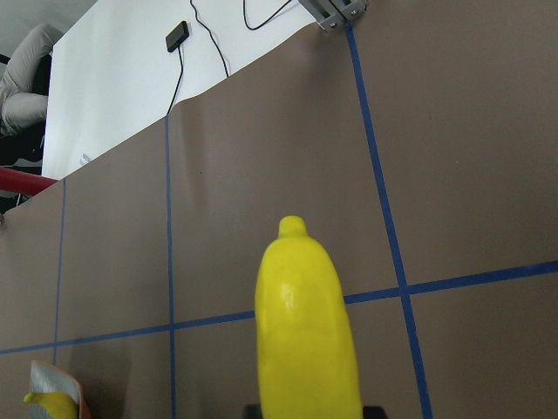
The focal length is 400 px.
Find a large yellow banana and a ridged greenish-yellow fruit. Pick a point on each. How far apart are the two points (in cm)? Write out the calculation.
Large yellow banana: at (307, 360), depth ≈ 13.4 cm
Ridged greenish-yellow fruit: at (61, 406), depth ≈ 69.4 cm
Gap in the image plane ≈ 48.6 cm
Depth gap = 69.4 − 13.4 = 56.0 cm
Distance = √(gap in the image plane² + depth gap²) = √(48.6² + 56.0²) = 74.1 cm
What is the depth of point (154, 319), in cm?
70.1
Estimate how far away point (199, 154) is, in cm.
70.6
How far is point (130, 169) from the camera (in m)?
0.834
